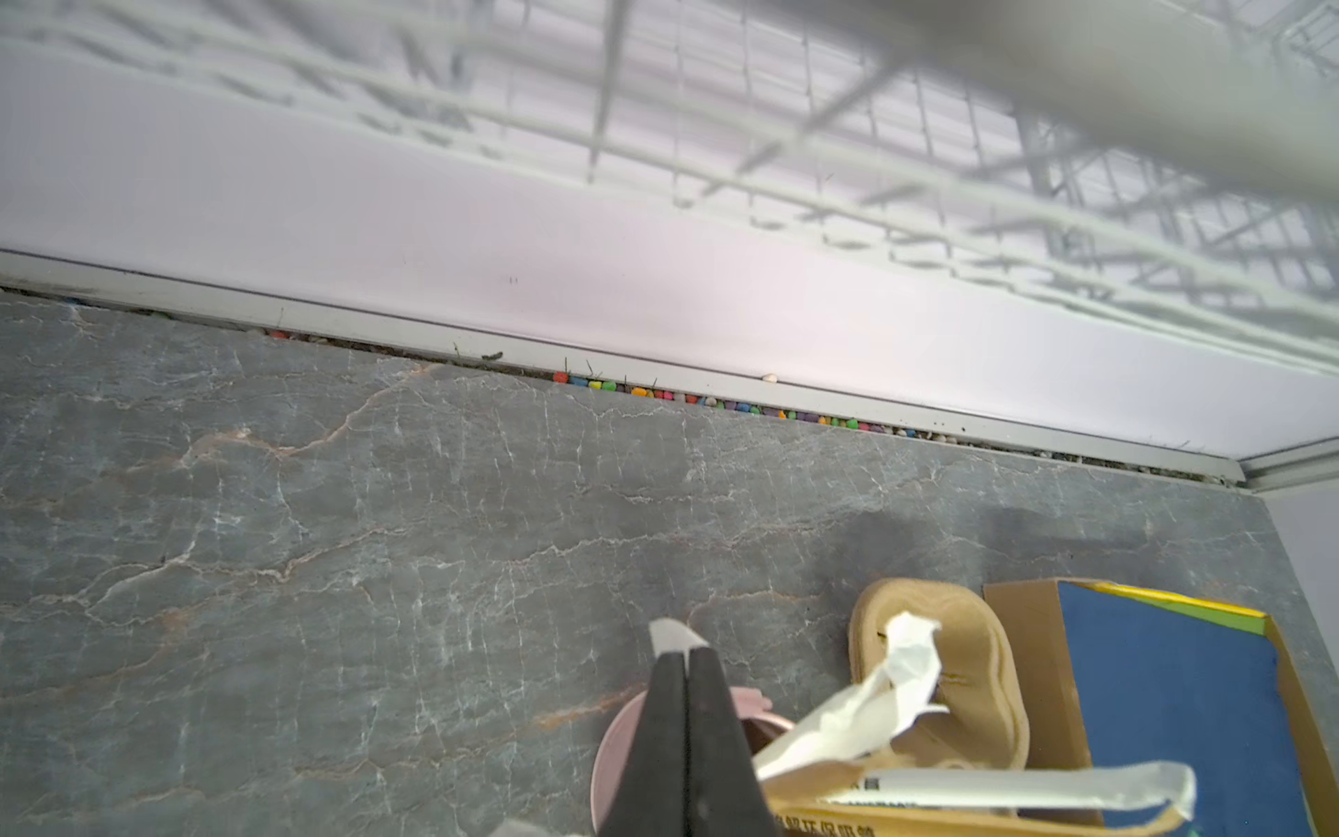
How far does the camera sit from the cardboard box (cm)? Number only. 31.8
